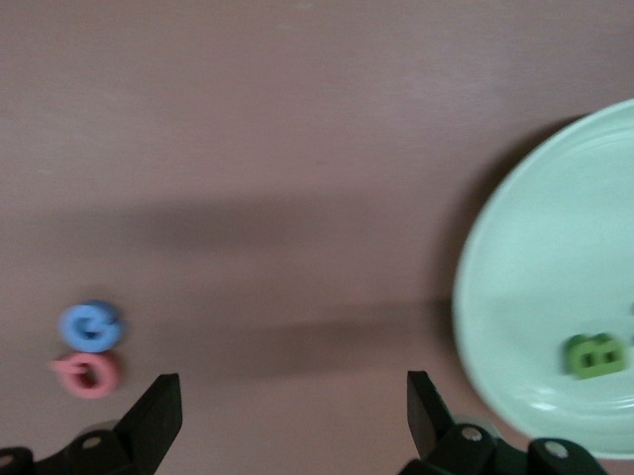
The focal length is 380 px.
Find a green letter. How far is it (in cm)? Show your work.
Position in the image: (598, 356)
Opposite edges: (591, 335), (597, 376)
Apparent span = √((597 - 591)² + (376 - 335)²) = 41 px
Actual span ≈ 2.5 cm
Distance from the camera = focal length × actual span / apparent span = 380 × 2.5 / 41 = 23.2 cm
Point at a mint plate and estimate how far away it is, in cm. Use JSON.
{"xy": [535, 298], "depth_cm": 22.0}
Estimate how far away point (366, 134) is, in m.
0.21
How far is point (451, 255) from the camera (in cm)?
22.0
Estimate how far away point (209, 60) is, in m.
0.20
